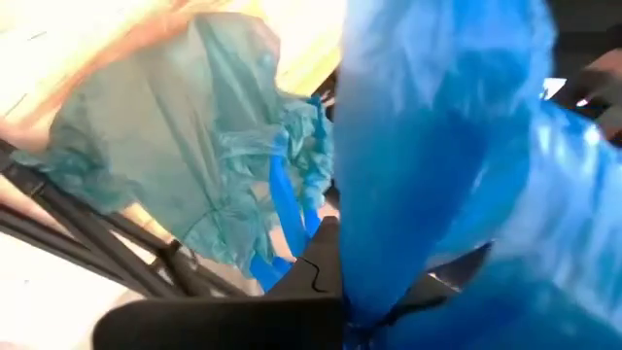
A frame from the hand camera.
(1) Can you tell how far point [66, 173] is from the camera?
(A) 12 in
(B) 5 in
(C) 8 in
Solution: A
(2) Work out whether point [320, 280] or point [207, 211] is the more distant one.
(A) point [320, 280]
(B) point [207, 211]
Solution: B
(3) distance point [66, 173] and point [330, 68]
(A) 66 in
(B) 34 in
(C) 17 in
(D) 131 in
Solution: C
